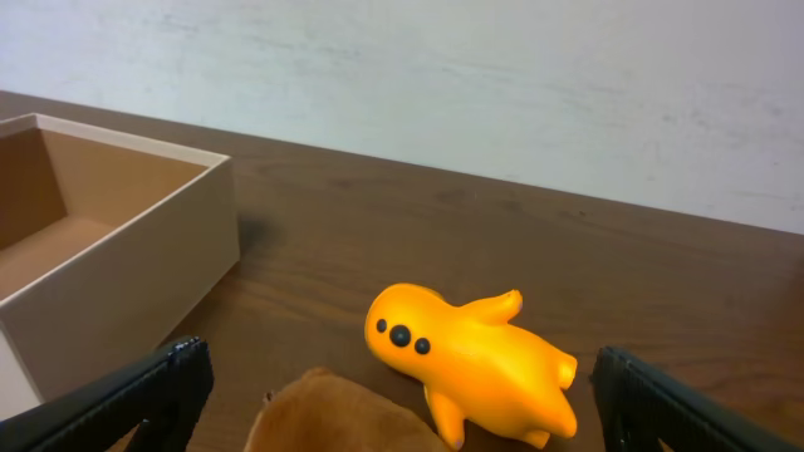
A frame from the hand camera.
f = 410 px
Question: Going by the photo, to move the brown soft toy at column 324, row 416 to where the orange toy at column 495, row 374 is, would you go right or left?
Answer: right

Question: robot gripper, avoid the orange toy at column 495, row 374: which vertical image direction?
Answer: up

